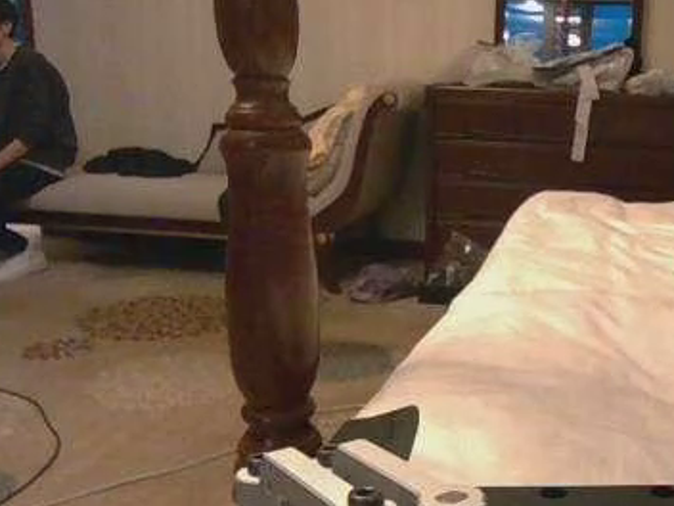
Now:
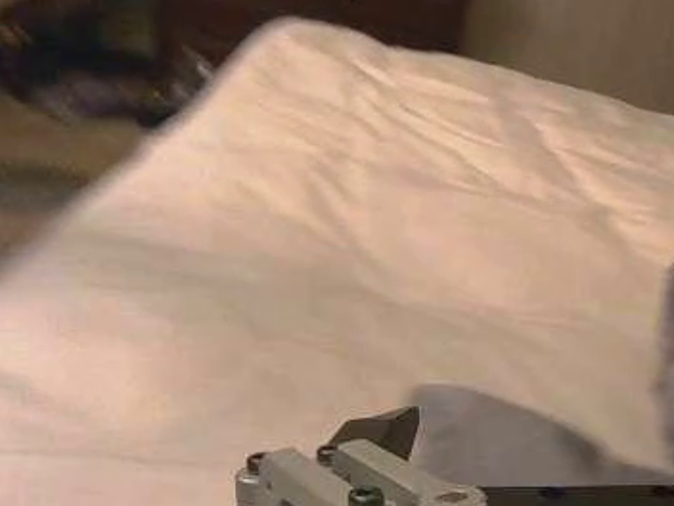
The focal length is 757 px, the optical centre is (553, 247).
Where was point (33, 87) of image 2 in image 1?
[340, 279]
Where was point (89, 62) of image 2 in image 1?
[376, 253]
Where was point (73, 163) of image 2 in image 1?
[377, 337]
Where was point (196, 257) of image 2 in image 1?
[511, 372]
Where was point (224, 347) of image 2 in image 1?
[546, 431]
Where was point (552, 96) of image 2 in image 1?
out of view
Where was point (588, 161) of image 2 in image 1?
out of view
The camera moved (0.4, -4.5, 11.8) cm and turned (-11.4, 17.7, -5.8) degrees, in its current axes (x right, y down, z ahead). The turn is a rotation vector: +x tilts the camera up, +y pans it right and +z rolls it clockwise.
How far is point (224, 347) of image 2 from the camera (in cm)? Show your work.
In image 1: (546, 431)
Lens distortion: small
Corrected for the turn = (546, 431) rotated by (11.4, -17.7, 5.8) degrees = (295, 268)
Parallax in y = 268 - 347 = -79 px
Pixels from centre = 268 - 247 = 21 px
Depth = (focal length * move down - pixels from centre * move ahead) / parallax = (757 * (-4.5) - 21 * 11.8) / (-79) = (-3406.5 - 247.8) / (-79) = -3654.3 / (-79) = 46.3 cm
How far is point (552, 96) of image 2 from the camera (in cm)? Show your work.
In image 1: out of view, so can't triangulate
Depth: about 159.3 cm
